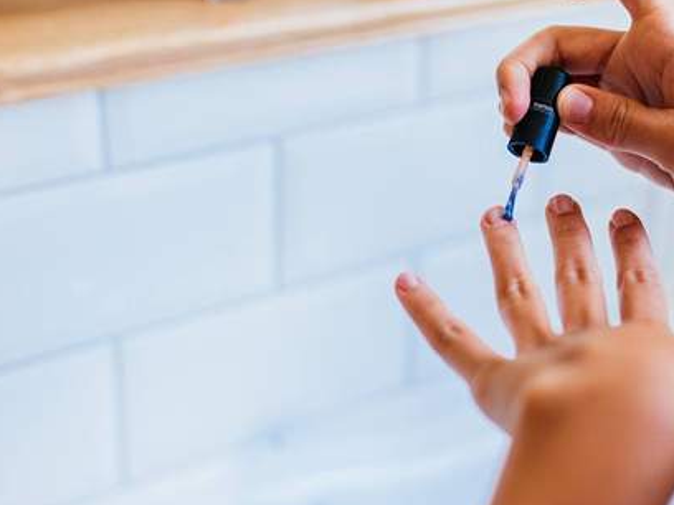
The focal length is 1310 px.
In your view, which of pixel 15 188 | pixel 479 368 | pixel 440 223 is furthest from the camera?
pixel 440 223

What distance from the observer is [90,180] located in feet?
2.86

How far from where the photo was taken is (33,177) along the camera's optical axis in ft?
2.78

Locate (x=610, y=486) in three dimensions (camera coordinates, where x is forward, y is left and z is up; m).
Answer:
(0.47, -0.10, -0.08)

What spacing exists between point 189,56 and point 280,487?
379 millimetres

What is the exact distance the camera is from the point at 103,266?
2.97ft

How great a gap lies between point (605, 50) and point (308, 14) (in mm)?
241

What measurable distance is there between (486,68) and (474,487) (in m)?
0.40

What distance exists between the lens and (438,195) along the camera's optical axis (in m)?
1.03

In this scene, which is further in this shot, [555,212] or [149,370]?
[149,370]

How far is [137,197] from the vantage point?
2.94ft

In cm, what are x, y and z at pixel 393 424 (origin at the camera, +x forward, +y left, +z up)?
(112, -5, -15)

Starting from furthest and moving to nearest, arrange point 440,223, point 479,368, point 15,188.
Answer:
point 440,223 → point 15,188 → point 479,368

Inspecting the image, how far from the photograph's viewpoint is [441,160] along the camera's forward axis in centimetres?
102

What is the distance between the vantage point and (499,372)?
53 cm

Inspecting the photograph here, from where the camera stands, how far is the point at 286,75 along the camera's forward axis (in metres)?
0.91

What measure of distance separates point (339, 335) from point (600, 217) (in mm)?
252

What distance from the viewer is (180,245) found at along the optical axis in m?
0.93

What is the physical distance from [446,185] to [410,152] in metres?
0.05

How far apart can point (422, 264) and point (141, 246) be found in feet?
0.81

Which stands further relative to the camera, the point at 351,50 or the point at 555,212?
the point at 351,50

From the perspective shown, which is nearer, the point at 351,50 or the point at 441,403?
the point at 351,50

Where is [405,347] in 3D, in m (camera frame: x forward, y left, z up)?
(1.09, -0.06, -0.08)
